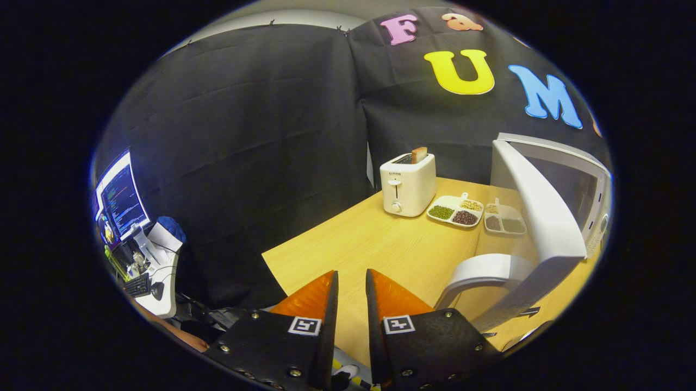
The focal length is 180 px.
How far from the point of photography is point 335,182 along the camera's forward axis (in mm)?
938

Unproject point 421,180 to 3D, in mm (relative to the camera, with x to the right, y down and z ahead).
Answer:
(183, -66, 445)

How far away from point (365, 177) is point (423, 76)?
0.750 metres

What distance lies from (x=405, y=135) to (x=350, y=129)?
298 mm

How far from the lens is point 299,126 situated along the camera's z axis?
738 millimetres

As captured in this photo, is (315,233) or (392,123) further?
(392,123)

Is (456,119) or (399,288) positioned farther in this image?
(456,119)

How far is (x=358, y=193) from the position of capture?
105.4 centimetres

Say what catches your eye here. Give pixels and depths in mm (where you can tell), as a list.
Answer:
- toaster [407, 184]: 438 mm
- food trays [455, 210]: 455 mm
- wooden table [381, 244]: 412 mm
- microwave [577, 184]

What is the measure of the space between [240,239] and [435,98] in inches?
46.61

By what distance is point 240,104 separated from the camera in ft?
1.753

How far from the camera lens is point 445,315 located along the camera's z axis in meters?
0.062

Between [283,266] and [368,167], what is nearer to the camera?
[283,266]

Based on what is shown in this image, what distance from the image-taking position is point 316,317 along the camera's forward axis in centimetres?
7.4

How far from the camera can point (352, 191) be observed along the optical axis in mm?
1023

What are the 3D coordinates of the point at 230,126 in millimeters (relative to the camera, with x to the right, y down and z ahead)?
(-511, -362, 548)

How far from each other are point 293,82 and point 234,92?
297mm

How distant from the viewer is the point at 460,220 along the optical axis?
41.4cm
